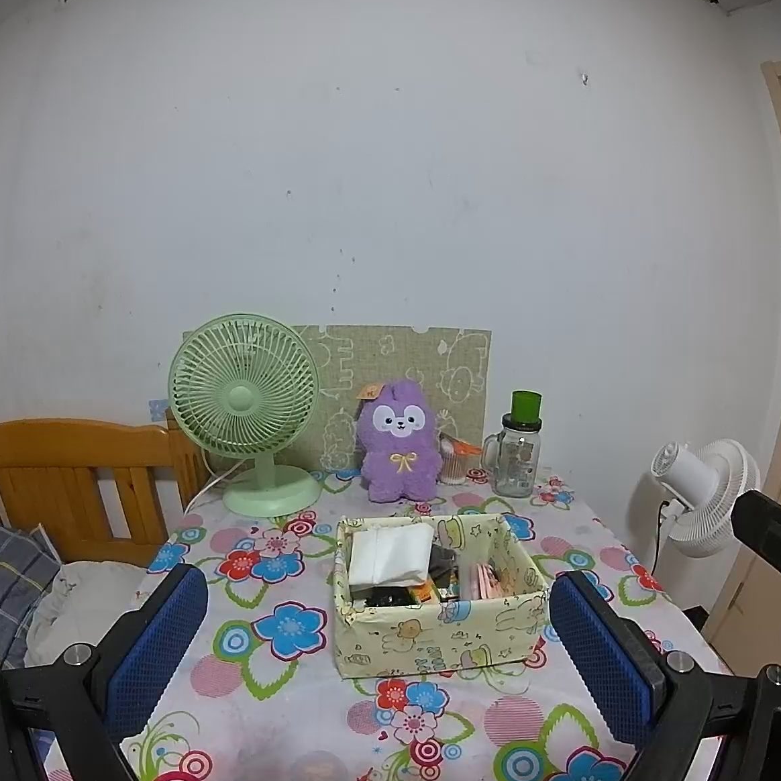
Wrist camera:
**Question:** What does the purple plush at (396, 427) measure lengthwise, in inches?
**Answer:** 8.3 inches.

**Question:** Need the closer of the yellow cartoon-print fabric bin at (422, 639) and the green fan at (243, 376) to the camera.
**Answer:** The yellow cartoon-print fabric bin.

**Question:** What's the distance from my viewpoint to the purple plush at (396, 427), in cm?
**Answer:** 70.9 centimeters.

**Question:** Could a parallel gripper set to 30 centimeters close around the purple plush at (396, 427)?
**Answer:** Yes.

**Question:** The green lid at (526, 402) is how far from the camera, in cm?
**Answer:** 66.6 centimeters.

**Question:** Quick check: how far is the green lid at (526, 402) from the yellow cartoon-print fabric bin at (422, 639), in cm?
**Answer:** 46.3 centimeters.

